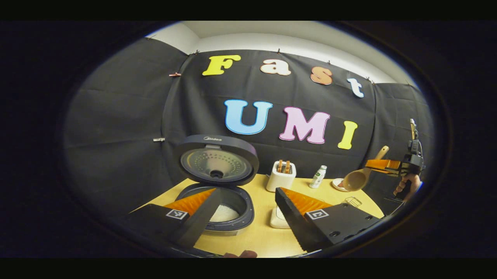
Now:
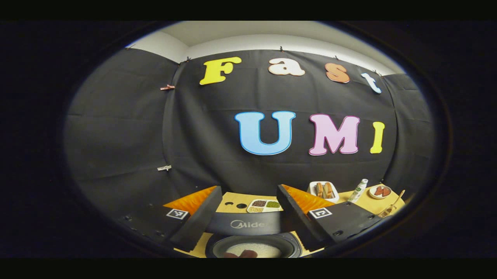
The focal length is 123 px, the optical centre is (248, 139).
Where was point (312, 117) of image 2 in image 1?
[286, 108]
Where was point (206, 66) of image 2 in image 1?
[210, 60]
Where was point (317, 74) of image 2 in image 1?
[302, 75]
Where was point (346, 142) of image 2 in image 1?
[314, 133]
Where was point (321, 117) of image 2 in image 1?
[294, 110]
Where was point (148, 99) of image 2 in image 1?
[157, 81]
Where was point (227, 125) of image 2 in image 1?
[217, 108]
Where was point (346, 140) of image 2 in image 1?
[313, 131]
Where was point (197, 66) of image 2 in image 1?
[203, 59]
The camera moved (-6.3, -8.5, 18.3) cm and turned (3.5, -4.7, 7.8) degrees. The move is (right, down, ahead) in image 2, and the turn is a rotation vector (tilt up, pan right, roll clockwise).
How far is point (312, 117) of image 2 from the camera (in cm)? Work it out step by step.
In image 1: (286, 108)
Lens distortion: too large to triangulate
Depth ~ 59.7 cm
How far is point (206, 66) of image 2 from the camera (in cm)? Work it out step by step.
In image 1: (210, 60)
Lens distortion: too large to triangulate
Depth ~ 64.0 cm
